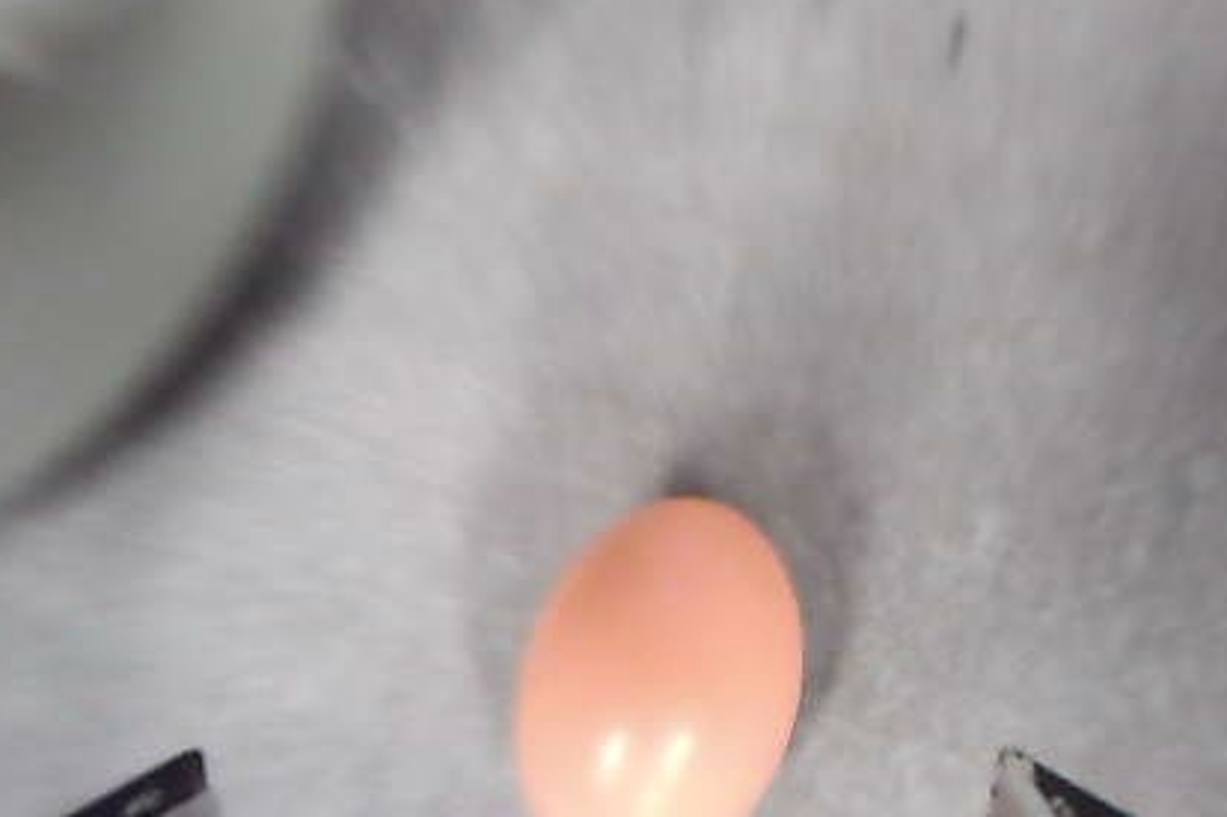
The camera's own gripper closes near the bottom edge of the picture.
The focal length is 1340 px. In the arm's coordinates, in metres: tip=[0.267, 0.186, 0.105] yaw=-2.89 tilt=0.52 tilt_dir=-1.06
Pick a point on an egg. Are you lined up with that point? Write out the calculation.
Egg: at (658, 687)
Spot straight below the gripper: (658, 762)
Gap right in the image: about 0.000 m
Gap up in the image: about 0.010 m
Image right, in the arm's axes = (cos(yaw), sin(yaw)) = (cos(-2.89), sin(-2.89)) = (-0.969, -0.249)
Image up, in the arm's axes = (-sin(yaw), cos(yaw)) = (0.249, -0.969)
Move = gap right * image right + gap up * image up = 0.000 * (-0.969, -0.249) + 0.010 * (0.249, -0.969) = (0.002, -0.010) m
Goal = tip + move = (0.267, 0.186) + (0.002, -0.010) = (0.269, 0.176) m
Distance to move = sqrt(0.002^2 + (-0.010)^2) = 0.010 m
Lined up (within 0.02 m)? 0.010 < 0.02, so yes
